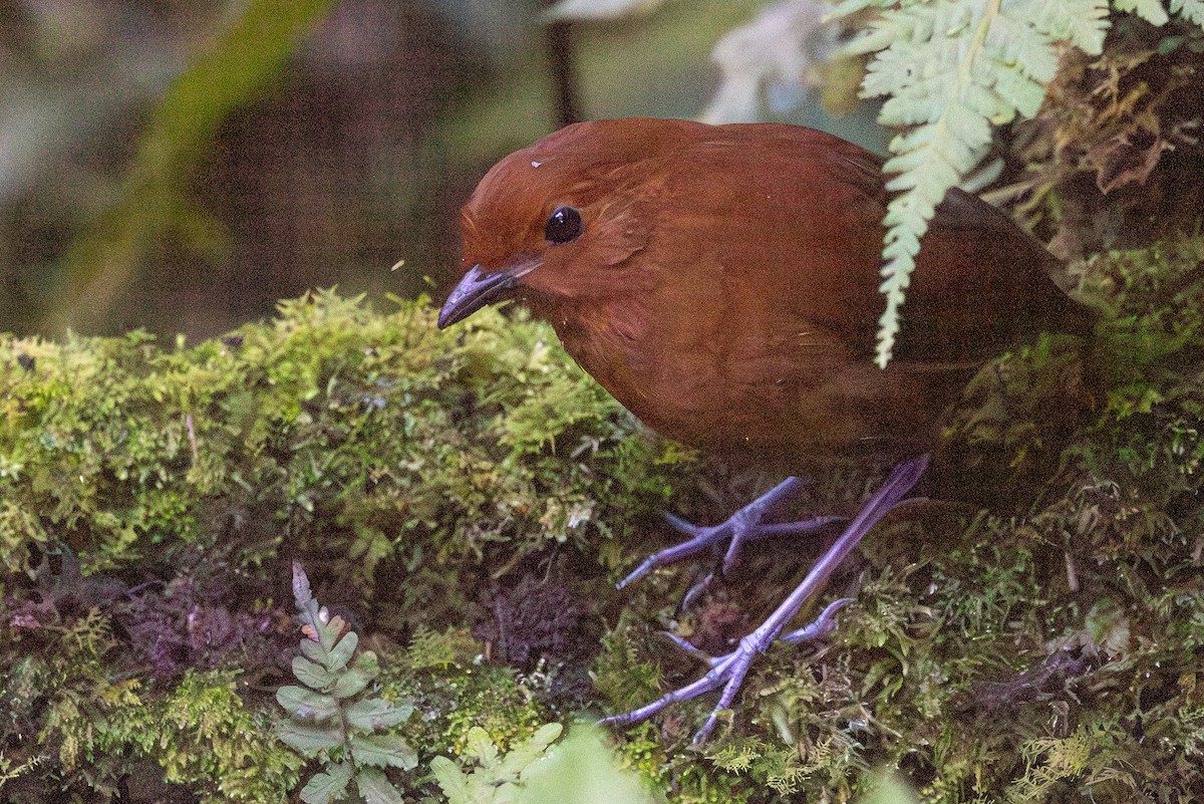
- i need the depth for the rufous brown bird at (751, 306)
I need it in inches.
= 8.8
